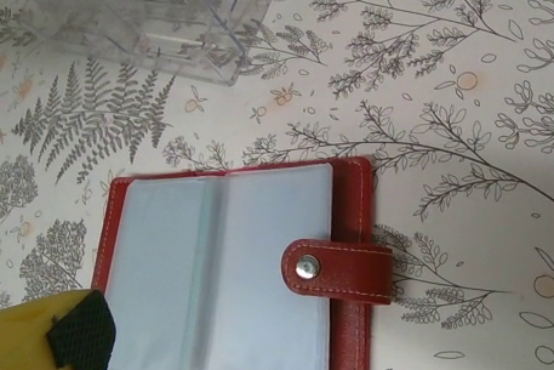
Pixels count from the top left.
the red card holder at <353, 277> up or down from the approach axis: Down.
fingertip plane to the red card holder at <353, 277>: 0.072 meters.
